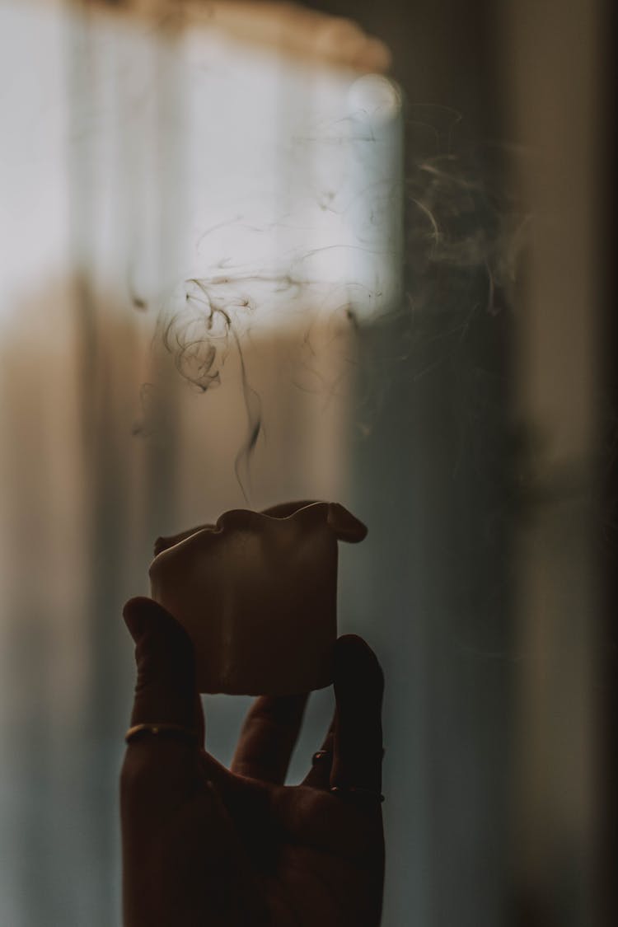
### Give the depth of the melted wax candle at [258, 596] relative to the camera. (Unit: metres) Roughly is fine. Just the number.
0.31

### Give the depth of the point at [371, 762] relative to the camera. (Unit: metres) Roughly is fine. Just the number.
0.32

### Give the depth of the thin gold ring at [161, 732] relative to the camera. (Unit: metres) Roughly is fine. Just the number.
0.29

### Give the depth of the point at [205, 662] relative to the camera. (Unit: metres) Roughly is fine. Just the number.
0.31

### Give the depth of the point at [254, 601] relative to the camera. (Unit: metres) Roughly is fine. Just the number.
0.31

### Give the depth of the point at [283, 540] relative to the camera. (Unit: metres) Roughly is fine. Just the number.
0.32

